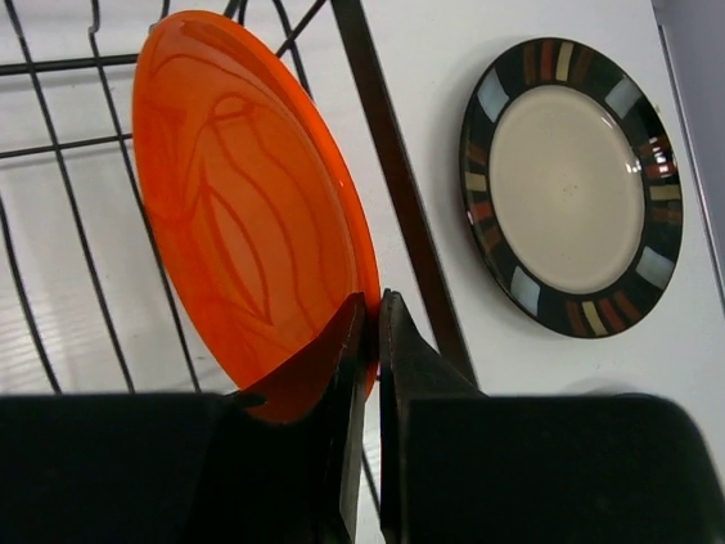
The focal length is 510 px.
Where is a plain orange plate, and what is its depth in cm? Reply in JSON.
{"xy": [250, 193], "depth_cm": 18.8}
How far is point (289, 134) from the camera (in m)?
0.164
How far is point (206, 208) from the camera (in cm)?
20.6
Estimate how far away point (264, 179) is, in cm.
18.1
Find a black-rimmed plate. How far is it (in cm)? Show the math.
Position in the image: (572, 190)
Opposite edges: (539, 38), (603, 336)
Span in the image = √((603 - 539)² + (336 - 38)²) = 305 px
Real span ≈ 22.3 cm
Distance = focal length × real span / span in the image = 510 × 22.3 / 305 = 37.3 cm
